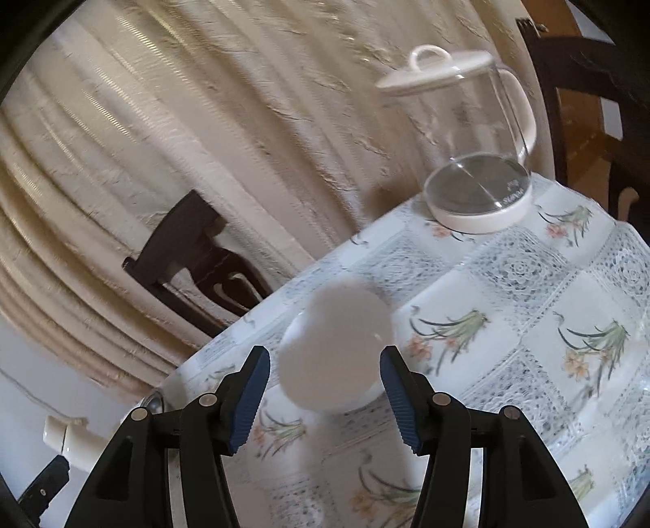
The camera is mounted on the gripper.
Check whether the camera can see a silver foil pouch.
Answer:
No
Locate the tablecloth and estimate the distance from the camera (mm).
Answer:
x=508, y=325, 168 mm
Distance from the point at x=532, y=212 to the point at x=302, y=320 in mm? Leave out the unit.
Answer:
285
